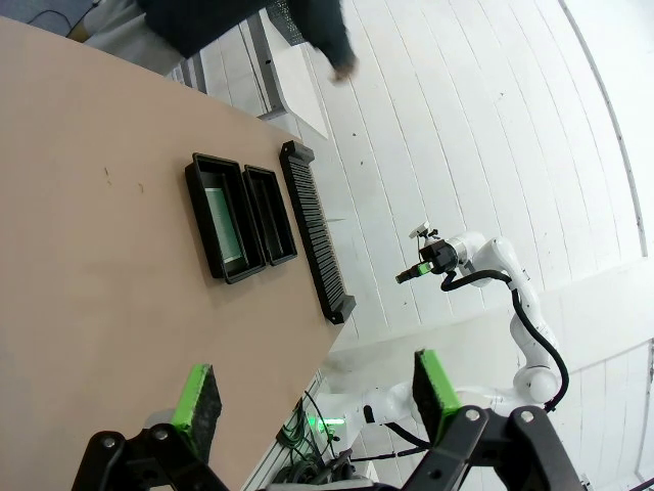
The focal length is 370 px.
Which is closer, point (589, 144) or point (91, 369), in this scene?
point (91, 369)

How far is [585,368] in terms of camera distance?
5.680 ft

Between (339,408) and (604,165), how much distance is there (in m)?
1.944

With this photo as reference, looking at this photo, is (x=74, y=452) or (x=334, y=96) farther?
(x=334, y=96)

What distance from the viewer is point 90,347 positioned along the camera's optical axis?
0.276m

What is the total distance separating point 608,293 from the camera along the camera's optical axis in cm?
167.4

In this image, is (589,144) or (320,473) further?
(589,144)

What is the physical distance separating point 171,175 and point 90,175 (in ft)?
0.481

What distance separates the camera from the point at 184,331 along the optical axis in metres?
0.411

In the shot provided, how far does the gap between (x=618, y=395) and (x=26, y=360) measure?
266.6 centimetres

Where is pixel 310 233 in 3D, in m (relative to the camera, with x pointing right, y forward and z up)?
(-0.039, 0.906, 0.042)

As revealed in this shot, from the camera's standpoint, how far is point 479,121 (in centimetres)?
189.4

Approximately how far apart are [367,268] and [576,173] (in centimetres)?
135.4

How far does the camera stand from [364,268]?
2088 millimetres

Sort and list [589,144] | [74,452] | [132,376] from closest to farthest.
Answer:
[74,452]
[132,376]
[589,144]

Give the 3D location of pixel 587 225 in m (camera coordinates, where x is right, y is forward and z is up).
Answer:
(1.485, 1.736, 0.143)

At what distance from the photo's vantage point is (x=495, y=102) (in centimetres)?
185.5

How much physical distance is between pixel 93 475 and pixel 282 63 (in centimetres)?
139.7

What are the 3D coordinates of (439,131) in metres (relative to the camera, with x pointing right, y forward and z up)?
(0.645, 1.955, 0.674)

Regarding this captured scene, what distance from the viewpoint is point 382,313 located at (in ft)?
6.845

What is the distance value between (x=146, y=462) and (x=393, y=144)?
209.1cm

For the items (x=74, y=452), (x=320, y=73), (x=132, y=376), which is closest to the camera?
(x=74, y=452)

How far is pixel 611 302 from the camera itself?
166.3 centimetres
